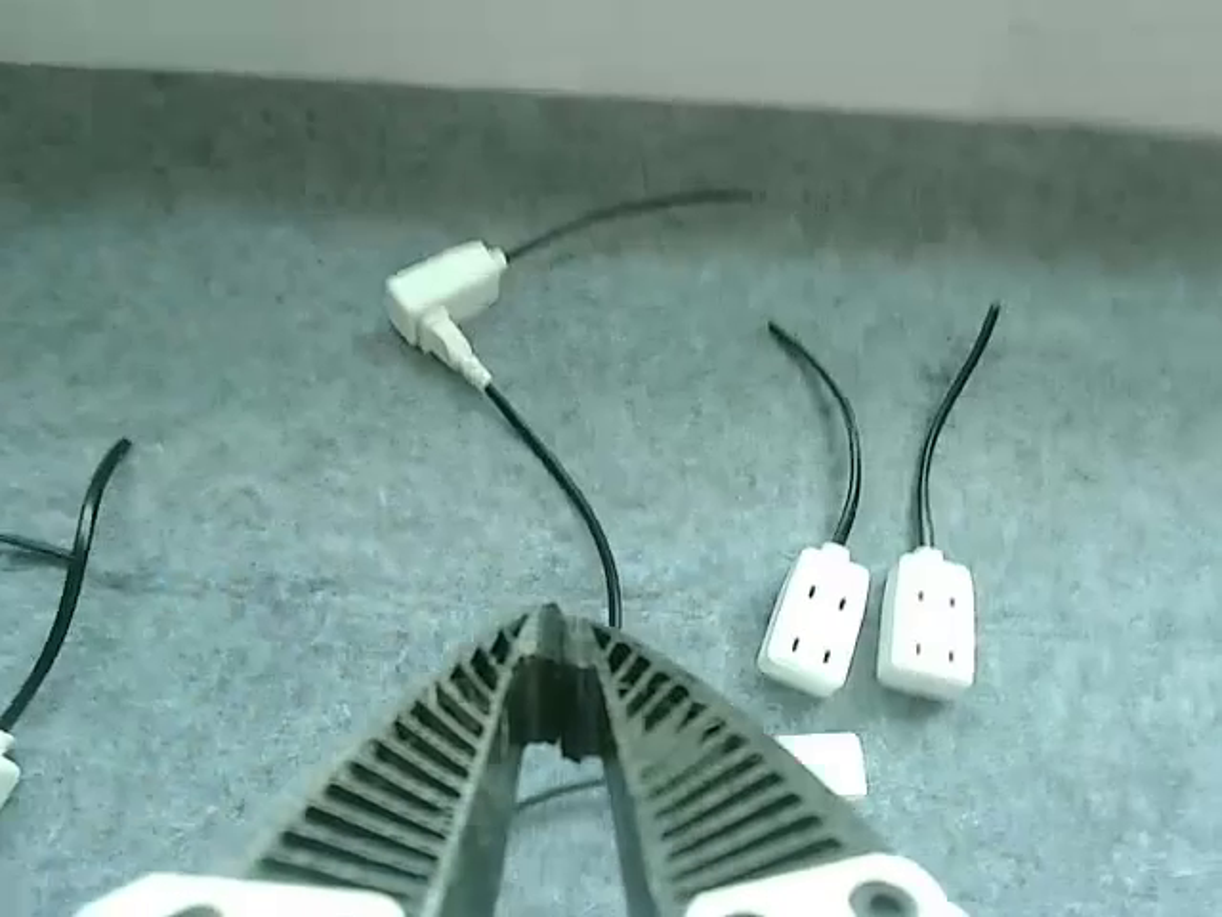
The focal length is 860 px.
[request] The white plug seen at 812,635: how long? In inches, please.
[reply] It measures roughly 2.3 inches.
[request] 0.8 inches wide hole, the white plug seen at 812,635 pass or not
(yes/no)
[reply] no
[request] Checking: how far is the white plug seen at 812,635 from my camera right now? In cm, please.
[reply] Estimated at 31.4 centimetres.
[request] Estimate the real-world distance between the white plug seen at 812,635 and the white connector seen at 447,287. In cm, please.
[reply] 20.9 centimetres or so.
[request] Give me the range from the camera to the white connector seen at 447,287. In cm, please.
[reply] I'd say 37.1 centimetres.
